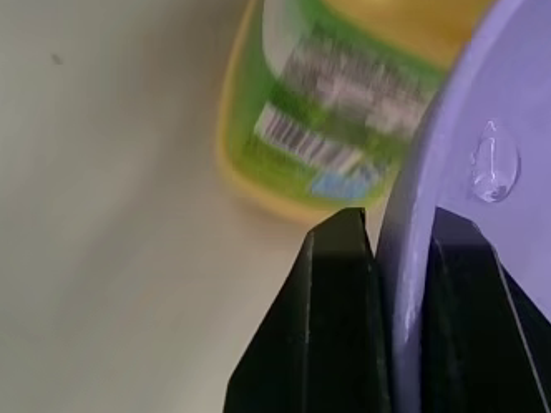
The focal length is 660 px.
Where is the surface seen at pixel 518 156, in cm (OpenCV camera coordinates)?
(4.6, -0.9, 11.9)

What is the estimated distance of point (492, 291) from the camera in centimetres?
6.7

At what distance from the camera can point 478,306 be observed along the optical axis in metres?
0.066

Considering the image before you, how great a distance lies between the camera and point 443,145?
2.83 inches

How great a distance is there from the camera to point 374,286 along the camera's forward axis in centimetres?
6.9

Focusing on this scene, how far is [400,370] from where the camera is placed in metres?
0.068

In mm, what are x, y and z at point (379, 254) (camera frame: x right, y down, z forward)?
(13, 6, 79)

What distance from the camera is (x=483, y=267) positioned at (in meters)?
0.070

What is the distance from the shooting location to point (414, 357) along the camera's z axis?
2.70 inches

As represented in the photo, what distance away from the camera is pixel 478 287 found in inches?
2.67

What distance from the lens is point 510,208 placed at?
4.71 inches

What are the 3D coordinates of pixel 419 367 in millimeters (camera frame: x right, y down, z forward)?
(15, 17, 69)
